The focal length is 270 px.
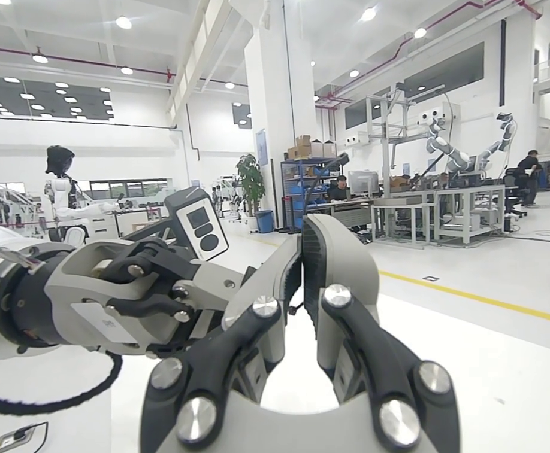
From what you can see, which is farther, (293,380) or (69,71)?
(69,71)

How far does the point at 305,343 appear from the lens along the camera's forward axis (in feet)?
1.628

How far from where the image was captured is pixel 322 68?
6416 mm

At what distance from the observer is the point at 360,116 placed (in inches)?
253.37

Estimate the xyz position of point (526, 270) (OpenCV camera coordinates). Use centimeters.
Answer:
(238.6, 42.1, 228.6)

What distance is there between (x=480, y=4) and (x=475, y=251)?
4792 millimetres

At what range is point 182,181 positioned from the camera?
7.446m

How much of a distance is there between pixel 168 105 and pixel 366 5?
5319 mm

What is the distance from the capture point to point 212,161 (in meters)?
7.317

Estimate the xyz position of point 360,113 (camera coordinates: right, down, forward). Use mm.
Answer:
(2144, -2791, 6449)

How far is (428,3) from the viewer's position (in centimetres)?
476.5

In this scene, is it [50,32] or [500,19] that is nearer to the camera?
[500,19]

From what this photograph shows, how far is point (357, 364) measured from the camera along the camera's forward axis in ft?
0.238

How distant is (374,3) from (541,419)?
6437 millimetres

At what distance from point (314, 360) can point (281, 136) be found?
186.00 inches

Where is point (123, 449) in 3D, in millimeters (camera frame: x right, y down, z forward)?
(-176, 264, 329)

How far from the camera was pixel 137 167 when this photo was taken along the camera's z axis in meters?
7.214

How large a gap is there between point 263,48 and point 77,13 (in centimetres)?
342.8

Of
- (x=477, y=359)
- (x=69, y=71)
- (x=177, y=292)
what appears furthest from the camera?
(x=69, y=71)

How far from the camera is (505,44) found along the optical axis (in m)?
4.774

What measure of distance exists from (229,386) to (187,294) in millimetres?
98

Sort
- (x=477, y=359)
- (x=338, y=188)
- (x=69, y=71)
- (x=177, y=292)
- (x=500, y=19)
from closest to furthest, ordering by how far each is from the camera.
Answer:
(x=177, y=292), (x=477, y=359), (x=338, y=188), (x=500, y=19), (x=69, y=71)

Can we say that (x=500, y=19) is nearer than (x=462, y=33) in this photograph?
Yes
